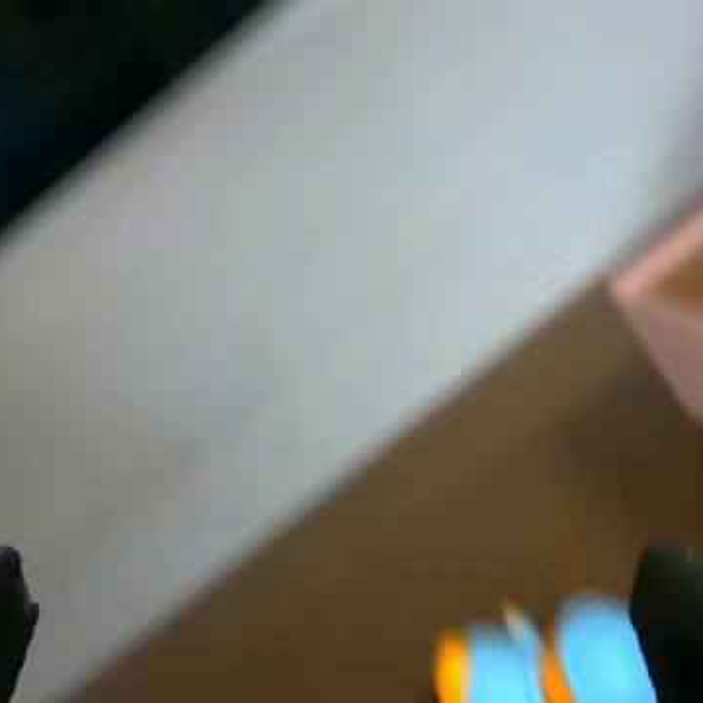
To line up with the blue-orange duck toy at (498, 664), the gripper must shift right.
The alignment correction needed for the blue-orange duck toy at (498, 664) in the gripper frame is 7.4 cm to the right and 18.0 cm down.
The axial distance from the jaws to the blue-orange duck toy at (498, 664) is 12.4 cm.
